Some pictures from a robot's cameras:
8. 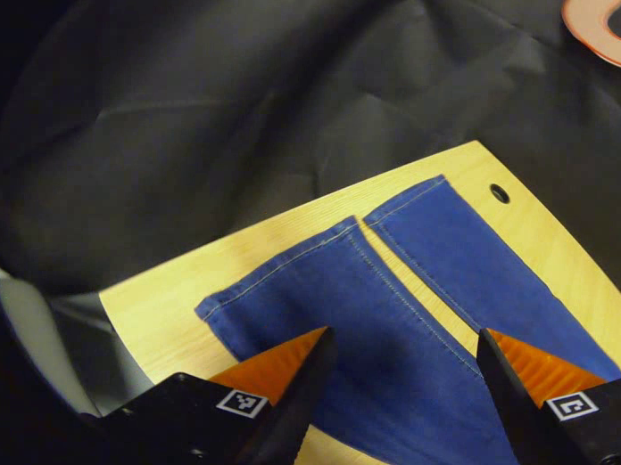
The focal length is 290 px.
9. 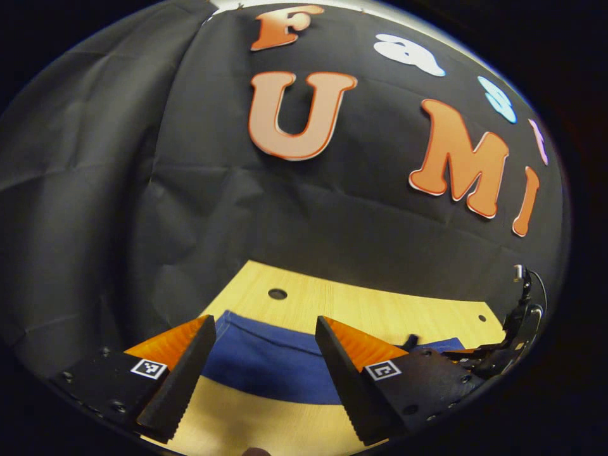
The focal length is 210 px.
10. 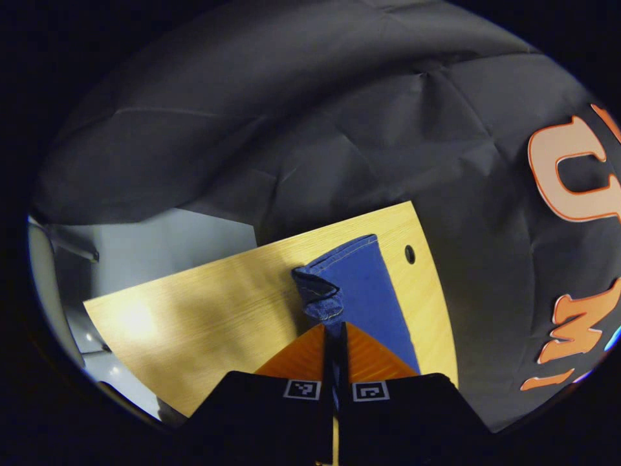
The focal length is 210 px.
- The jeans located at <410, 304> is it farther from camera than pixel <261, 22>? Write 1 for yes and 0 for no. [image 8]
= 0
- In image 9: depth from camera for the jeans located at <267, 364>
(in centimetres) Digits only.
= 33.0
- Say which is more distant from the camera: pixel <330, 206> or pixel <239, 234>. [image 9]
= pixel <239, 234>
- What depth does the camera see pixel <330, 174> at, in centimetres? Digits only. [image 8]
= 86.5
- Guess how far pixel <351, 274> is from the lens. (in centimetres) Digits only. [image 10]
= 37.8
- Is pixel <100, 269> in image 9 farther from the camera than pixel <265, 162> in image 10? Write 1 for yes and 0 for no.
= 0
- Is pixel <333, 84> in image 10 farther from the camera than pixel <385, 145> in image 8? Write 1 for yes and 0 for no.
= 0
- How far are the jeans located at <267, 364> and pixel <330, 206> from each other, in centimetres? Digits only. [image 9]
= 51.1
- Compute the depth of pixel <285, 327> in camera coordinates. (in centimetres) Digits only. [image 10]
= 27.2
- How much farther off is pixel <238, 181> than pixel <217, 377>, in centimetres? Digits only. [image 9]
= 38.9
